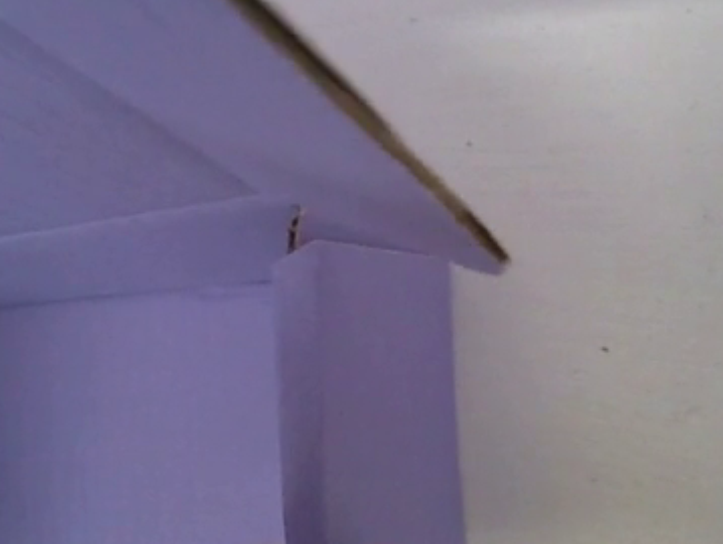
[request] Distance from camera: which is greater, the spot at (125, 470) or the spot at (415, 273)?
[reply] spot at (125, 470)
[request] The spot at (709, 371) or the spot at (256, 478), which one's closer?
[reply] spot at (709, 371)
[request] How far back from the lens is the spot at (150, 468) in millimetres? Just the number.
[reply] 153
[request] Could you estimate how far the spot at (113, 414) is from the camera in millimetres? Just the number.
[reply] 158
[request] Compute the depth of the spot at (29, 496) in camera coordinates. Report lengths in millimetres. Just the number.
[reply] 171
